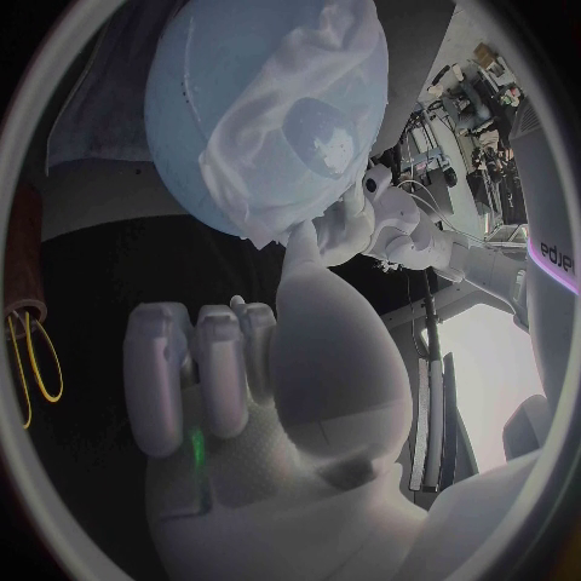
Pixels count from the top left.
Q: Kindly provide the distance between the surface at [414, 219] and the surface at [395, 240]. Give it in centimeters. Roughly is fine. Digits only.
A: 4
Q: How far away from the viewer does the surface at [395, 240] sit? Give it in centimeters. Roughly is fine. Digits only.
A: 23
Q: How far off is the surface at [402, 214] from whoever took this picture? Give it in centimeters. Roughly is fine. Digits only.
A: 21
